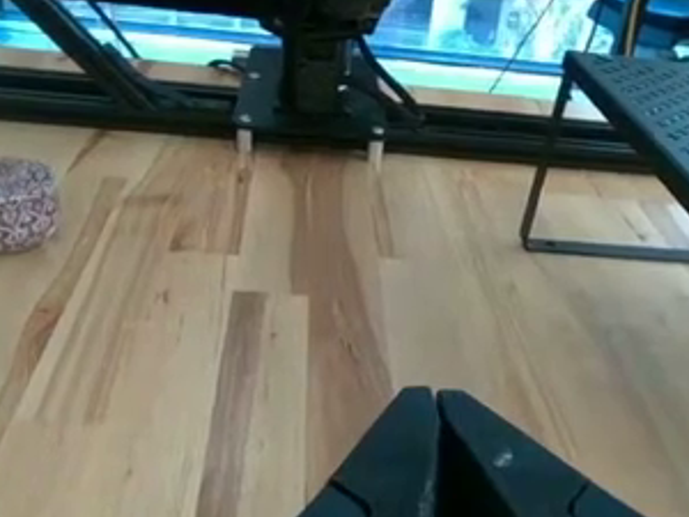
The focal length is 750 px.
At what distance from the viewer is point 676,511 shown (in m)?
0.326

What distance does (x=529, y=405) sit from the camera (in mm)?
379

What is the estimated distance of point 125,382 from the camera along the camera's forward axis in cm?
36.5

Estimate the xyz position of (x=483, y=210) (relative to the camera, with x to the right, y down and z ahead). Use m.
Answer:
(0.105, -0.036, 0.563)

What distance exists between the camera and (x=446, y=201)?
1.879 ft

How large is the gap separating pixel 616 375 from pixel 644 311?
0.251 ft

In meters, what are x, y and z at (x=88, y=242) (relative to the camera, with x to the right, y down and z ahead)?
(-0.157, -0.009, 0.469)

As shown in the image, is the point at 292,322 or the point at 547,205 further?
the point at 547,205

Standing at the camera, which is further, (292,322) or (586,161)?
(586,161)

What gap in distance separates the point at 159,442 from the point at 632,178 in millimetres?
476

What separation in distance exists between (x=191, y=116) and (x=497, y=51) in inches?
106.36

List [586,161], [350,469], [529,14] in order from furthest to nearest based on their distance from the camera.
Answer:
[529,14]
[586,161]
[350,469]

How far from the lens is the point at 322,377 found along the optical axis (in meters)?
0.382

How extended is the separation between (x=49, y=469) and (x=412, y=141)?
1.379ft

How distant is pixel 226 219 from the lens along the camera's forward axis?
1.683ft

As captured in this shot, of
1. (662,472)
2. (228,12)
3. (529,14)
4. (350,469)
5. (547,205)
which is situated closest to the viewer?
(350,469)

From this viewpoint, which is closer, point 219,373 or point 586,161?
point 219,373

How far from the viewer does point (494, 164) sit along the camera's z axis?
0.638 metres

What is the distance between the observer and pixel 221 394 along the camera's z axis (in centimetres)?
36.4

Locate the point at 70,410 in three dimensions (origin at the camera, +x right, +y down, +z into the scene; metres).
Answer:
(-0.125, 0.070, 0.345)

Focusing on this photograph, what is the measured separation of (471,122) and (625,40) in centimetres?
209.9

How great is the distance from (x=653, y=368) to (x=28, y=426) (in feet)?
1.069

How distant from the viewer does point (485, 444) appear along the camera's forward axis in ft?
0.275
